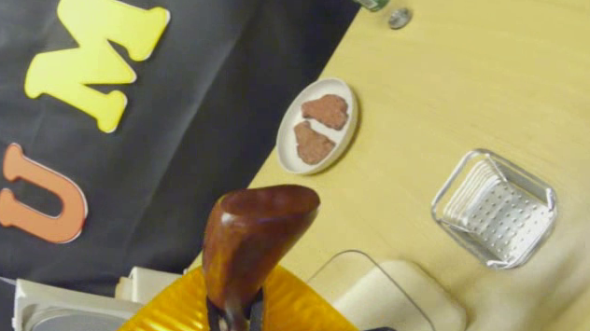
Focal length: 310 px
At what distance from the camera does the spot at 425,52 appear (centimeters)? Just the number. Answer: 42
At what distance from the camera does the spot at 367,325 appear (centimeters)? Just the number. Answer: 31
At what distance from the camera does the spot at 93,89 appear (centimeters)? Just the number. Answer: 58
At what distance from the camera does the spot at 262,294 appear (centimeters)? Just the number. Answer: 11
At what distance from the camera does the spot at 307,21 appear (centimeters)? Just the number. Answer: 67
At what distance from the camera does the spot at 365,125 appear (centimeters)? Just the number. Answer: 49
